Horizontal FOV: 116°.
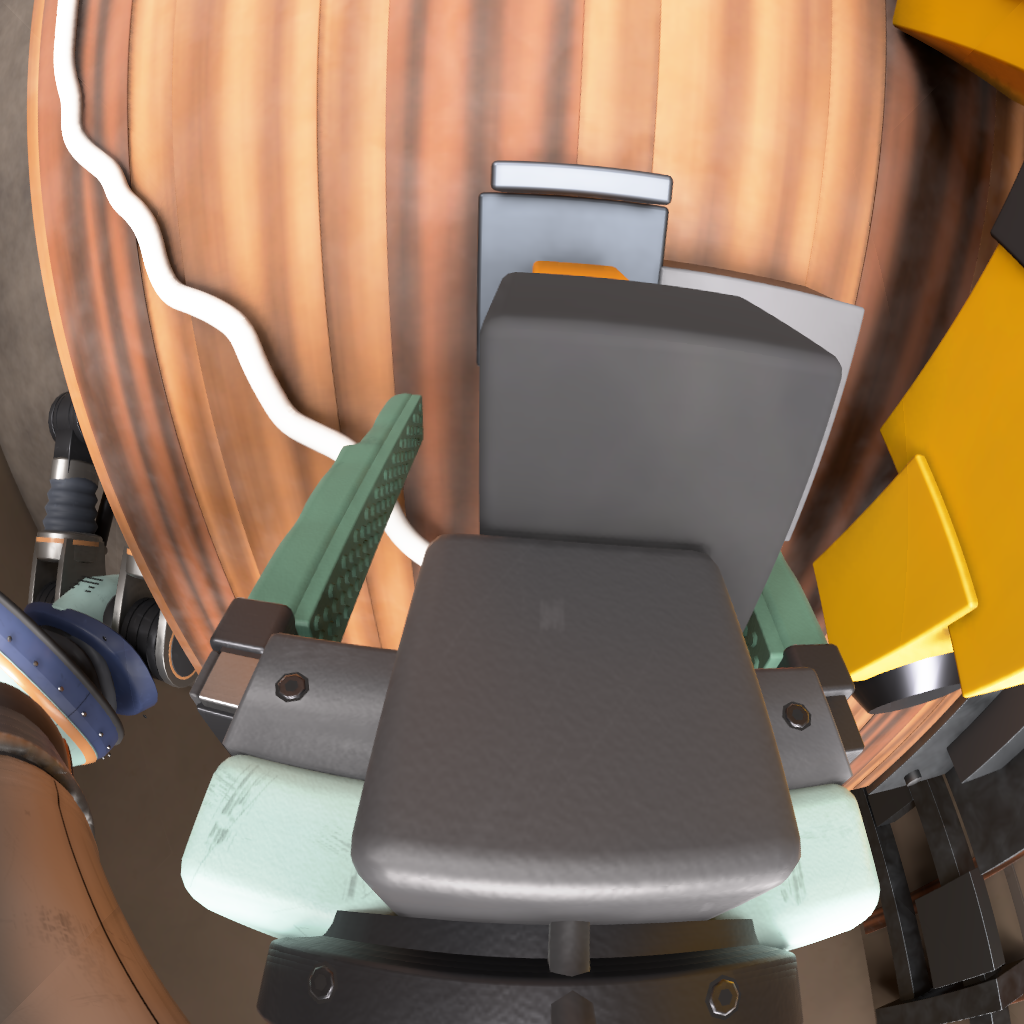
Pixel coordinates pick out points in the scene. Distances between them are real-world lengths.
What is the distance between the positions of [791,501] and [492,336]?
1.41 inches

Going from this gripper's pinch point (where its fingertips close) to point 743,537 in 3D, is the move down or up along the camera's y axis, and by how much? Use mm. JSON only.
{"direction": "down", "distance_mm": 32}

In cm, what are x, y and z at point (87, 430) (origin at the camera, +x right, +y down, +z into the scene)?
(-31.0, -5.9, 27.3)

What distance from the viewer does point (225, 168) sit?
0.182 metres

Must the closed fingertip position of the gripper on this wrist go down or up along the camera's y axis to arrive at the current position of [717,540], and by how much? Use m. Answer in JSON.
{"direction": "down", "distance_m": 0.032}

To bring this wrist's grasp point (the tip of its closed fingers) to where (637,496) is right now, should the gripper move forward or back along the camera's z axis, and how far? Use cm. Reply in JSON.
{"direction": "back", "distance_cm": 11.6}

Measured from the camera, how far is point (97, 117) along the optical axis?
150 millimetres

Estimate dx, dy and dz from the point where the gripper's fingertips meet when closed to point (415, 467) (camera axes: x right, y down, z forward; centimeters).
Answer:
(-6.5, 0.4, 11.4)

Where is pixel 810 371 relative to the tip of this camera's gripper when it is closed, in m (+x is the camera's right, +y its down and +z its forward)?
(0.018, 0.015, -0.125)

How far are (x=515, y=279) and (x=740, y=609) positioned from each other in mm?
50

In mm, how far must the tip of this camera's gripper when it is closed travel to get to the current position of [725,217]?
142

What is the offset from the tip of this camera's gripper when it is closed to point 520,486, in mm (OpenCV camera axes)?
(-10, 26, -116)

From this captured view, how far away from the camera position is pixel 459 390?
252 mm

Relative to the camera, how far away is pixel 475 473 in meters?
0.280

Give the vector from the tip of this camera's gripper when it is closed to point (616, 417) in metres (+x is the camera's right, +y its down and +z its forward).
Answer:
(-0.001, 0.020, -0.121)

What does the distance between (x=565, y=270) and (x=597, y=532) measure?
0.108 meters

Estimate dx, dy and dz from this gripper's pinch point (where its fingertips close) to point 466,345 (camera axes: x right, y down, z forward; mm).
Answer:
(-33, -53, 72)

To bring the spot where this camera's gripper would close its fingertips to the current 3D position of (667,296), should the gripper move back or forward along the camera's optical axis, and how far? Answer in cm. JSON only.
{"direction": "back", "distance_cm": 11.1}

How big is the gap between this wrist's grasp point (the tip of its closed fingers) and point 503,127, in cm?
14.0

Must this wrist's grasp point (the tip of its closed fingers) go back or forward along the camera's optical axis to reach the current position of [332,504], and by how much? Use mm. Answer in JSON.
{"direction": "back", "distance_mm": 59}
